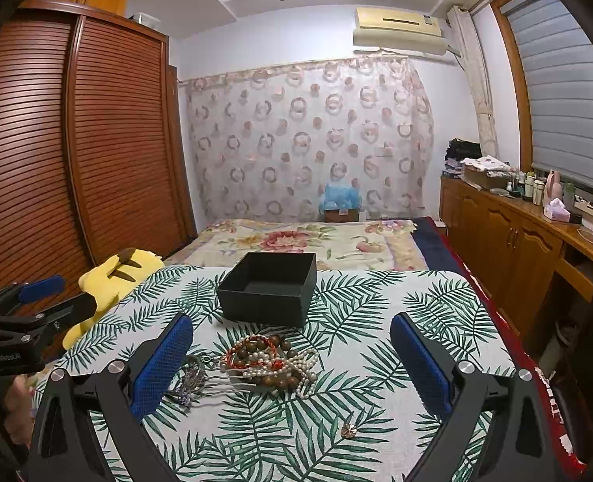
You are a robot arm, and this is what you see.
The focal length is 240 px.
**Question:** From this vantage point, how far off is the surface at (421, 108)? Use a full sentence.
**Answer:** Looking through the camera, the surface at (421, 108) is about 175.3 cm away.

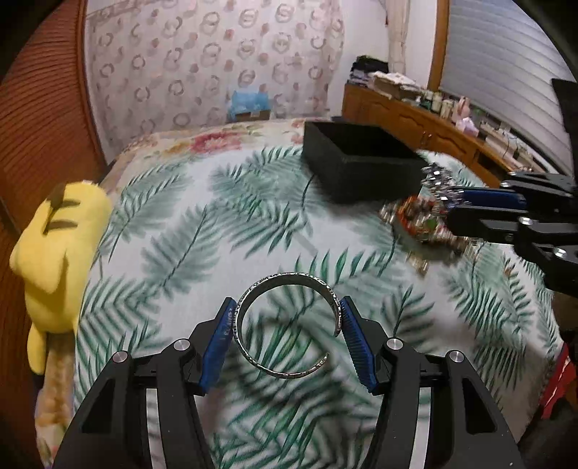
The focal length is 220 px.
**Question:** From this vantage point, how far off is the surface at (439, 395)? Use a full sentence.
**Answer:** Looking through the camera, the surface at (439, 395) is about 5.2 cm away.

